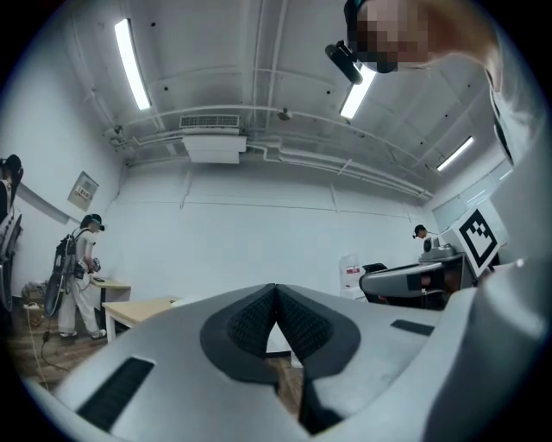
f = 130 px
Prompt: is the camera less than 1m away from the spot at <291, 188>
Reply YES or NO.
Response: NO.

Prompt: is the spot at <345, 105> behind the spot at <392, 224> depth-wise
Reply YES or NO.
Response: NO.

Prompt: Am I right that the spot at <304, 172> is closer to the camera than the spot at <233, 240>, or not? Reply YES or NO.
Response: NO.

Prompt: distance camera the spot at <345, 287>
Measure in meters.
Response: 1.65

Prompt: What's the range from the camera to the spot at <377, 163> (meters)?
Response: 2.67

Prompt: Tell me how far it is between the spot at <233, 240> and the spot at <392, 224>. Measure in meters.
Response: 3.45

